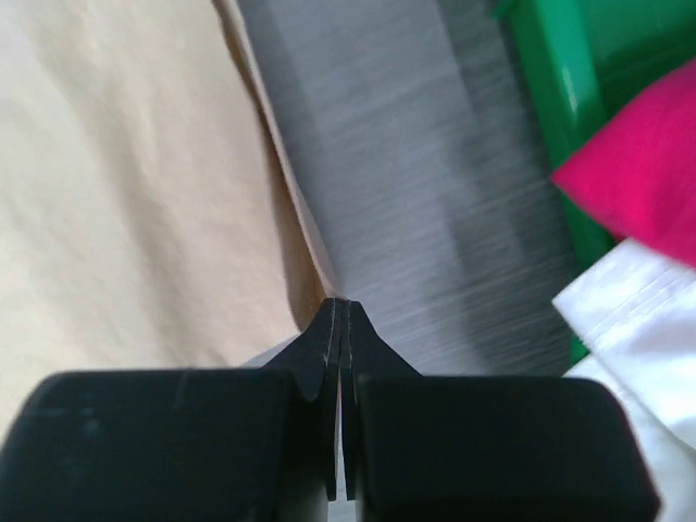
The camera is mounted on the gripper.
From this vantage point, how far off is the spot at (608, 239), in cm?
The spot at (608, 239) sits about 14.5 cm away.
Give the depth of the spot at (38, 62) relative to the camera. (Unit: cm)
The depth is 19.5 cm.
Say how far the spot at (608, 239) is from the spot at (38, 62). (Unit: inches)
About 9.9 in.
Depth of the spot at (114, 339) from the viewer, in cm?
It's roughly 22.8 cm from the lens.
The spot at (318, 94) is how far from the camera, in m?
Roughly 0.196 m from the viewpoint.
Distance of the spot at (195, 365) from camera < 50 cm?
yes
